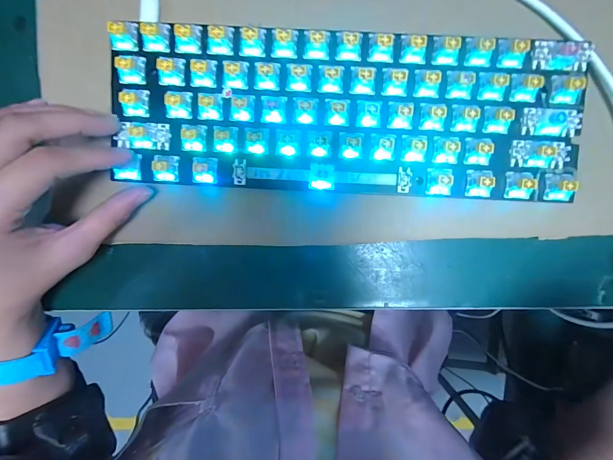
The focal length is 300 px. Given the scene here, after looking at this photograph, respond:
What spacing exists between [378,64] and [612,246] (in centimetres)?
19.2

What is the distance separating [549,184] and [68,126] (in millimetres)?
271

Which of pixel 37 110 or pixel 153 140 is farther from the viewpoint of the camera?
pixel 153 140

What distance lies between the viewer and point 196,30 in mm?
173

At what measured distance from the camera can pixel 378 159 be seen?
7.15 inches

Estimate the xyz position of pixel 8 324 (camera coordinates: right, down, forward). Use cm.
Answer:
(-17.2, 5.4, 16.9)

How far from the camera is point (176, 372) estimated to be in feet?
1.073

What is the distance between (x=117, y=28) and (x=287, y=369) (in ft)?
0.831

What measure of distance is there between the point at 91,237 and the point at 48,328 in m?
0.091

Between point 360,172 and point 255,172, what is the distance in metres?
0.064

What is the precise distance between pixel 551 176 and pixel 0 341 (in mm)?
340

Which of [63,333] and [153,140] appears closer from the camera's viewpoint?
[153,140]

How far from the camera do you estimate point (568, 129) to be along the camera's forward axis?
0.179 metres

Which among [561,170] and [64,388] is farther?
[64,388]

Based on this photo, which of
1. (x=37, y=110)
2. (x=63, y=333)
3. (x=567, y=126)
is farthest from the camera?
(x=63, y=333)

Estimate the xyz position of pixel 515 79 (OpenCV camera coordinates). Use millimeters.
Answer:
(124, -89, 177)

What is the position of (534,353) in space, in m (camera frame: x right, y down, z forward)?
(0.378, 0.203, 0.492)

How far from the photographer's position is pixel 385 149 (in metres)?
0.181

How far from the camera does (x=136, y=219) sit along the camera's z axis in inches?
7.55

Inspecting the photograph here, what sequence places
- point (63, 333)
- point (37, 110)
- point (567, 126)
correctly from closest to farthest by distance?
point (37, 110) < point (567, 126) < point (63, 333)

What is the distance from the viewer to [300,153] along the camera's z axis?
181 millimetres

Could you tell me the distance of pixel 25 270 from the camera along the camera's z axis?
0.153 metres

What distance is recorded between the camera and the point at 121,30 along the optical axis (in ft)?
0.554
